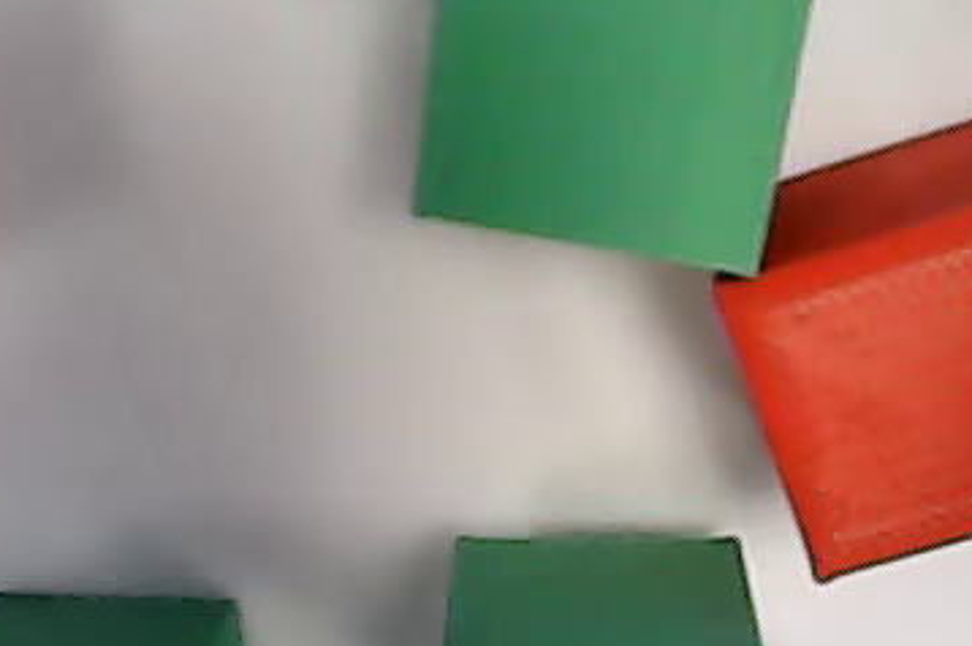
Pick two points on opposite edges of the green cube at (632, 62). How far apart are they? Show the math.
Physical span ≈ 2.1 cm
Opposite edges: (437, 27), (792, 91)
Apparent span = √((792 - 437)² + (91 - 27)²) = 361 px
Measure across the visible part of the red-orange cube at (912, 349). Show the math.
Physical span ≈ 2.7 cm
Opposite edges: (859, 159), (965, 535)
Apparent span = √((965 - 859)² + (535 - 159)²) = 391 px
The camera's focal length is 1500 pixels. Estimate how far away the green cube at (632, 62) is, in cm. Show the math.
Distance from the camera = focal length × physical span / apparent span = 1500 × 2.1 / 361 = 8.7 cm
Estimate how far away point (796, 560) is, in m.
0.117
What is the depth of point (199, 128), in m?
0.104
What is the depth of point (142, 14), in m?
0.101
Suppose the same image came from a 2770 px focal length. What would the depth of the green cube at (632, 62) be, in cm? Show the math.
Distance from the camera = focal length × physical span / apparent span = 2770 × 2.1 / 361 = 16.1 cm
